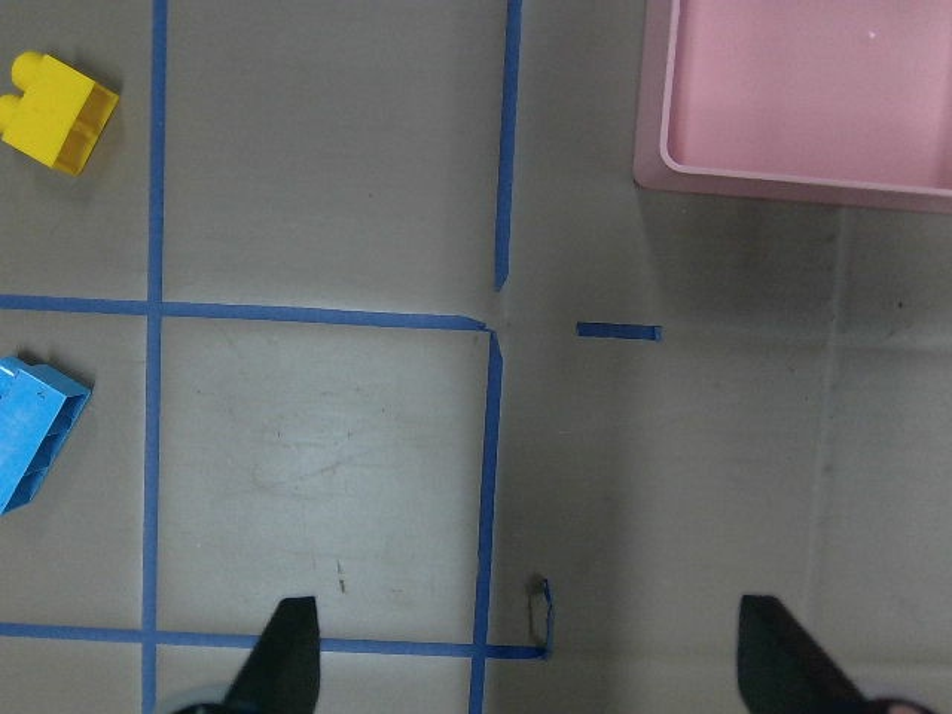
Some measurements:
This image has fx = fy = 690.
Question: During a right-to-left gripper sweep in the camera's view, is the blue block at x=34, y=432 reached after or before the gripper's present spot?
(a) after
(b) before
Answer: (a) after

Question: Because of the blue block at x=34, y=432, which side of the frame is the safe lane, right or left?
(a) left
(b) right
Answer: (b) right

